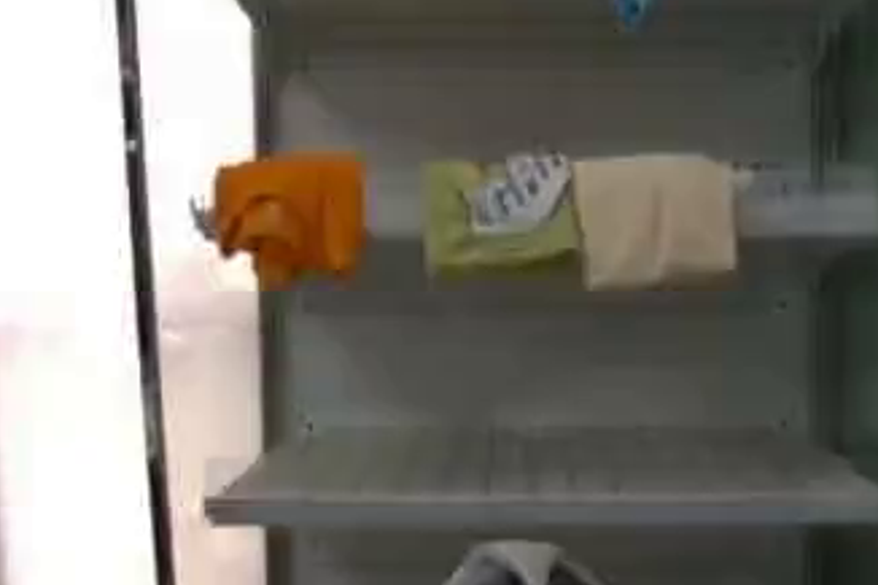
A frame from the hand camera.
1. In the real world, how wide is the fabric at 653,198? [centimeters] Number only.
18.8
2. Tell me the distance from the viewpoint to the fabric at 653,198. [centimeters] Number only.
109.0
